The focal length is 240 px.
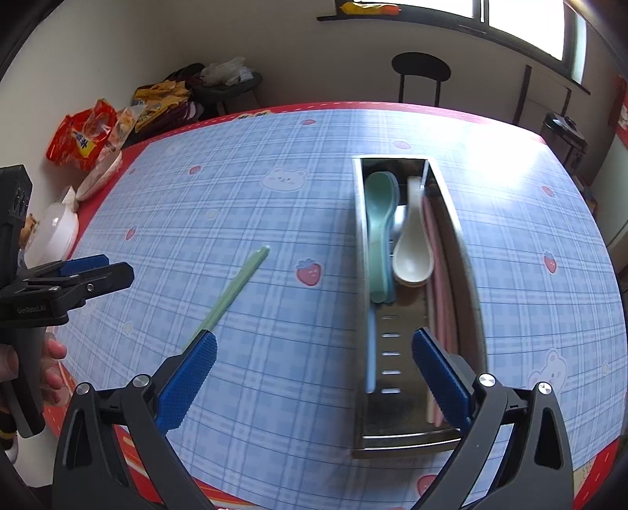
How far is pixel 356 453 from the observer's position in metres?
0.115

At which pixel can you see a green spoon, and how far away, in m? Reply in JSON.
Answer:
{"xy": [379, 220], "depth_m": 0.226}

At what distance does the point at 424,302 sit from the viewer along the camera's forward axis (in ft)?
0.653

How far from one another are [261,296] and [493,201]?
309mm

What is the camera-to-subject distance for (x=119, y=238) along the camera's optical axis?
1.077 feet

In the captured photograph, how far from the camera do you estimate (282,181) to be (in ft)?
1.028

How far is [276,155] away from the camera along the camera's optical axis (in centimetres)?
35.1

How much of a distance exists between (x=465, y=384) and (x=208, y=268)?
0.857 ft

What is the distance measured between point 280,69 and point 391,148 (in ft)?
3.262

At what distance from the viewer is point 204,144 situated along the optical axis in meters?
0.429

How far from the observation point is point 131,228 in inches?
13.09

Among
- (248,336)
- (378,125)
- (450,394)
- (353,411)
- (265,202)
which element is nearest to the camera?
(450,394)

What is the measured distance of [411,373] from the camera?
0.170 meters

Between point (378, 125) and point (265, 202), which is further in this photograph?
point (378, 125)

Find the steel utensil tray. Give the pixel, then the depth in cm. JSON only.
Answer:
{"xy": [359, 275], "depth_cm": 18.2}

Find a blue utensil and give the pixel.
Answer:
(371,353)

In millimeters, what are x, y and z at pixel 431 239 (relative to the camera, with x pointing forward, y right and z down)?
(218, 118, -22)

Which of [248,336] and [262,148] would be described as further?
[262,148]

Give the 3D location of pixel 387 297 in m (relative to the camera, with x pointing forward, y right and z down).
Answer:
(0.195, 0.064, 0.030)

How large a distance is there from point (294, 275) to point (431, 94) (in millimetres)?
1176
